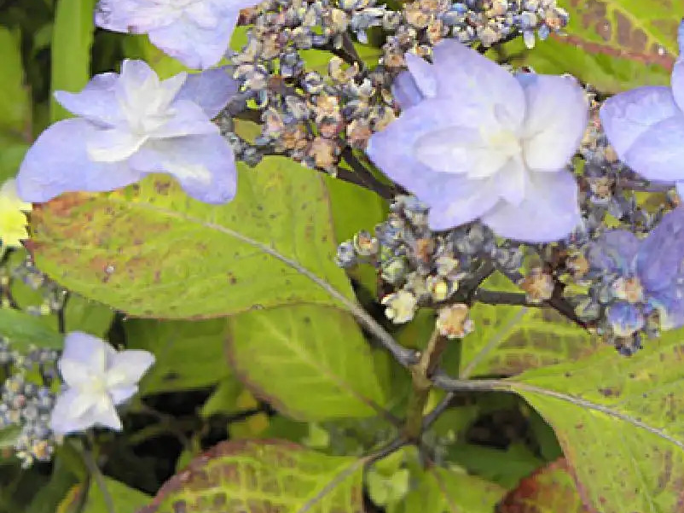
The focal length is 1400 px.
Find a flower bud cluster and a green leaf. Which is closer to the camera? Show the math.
Flower bud cluster: at (428, 259), depth ~ 26.3 cm
Green leaf: at (194, 246), depth ~ 34.5 cm
Depths: 26.3 < 34.5
Answer: flower bud cluster
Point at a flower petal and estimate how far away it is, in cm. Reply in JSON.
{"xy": [68, 165], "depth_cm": 26.4}
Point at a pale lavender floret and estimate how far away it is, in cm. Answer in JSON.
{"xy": [485, 144], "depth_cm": 23.8}
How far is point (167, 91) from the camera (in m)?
0.260
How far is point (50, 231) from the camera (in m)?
0.339
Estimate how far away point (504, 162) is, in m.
0.237
